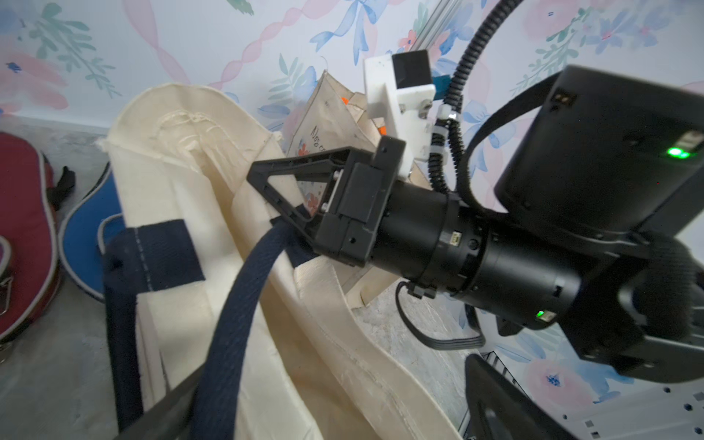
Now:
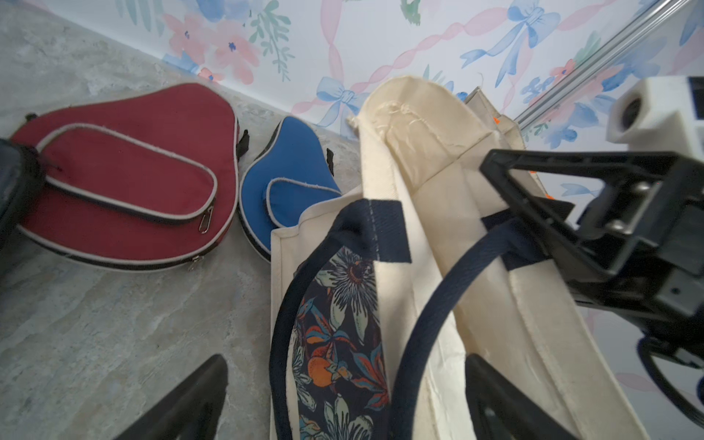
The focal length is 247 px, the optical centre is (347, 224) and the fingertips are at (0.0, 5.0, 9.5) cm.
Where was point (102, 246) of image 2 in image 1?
out of view
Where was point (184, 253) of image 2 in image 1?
out of view
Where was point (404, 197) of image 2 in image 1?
[193, 213]
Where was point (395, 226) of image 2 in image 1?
[175, 247]
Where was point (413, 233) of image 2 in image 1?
[207, 248]
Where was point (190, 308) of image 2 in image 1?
[10, 409]
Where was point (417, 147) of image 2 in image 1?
[225, 154]
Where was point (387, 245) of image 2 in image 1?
[162, 271]
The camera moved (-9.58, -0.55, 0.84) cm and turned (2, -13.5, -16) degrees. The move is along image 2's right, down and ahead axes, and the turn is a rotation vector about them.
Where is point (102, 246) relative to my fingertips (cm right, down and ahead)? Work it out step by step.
Same point in image 1: out of view, so can't triangulate
Depth ≈ 21.9 cm
Right of the camera ≈ -21.7 cm
Down from the camera ≈ 1.8 cm
Offset = (right, down, depth) - fingertips = (-21.7, 1.8, 21.9) - (0.0, 5.0, 9.5) = (-21.7, -3.2, 12.4) cm
Between the fingers? no
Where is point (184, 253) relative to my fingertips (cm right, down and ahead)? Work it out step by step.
Same point in image 1: out of view, so can't triangulate
Depth ≈ 25.6 cm
Right of the camera ≈ -16.8 cm
Down from the camera ≈ 2.8 cm
Offset = (right, down, depth) - fingertips = (-16.8, 2.8, 25.6) - (0.0, 5.0, 9.5) = (-16.8, -2.2, 16.1) cm
Between the fingers? no
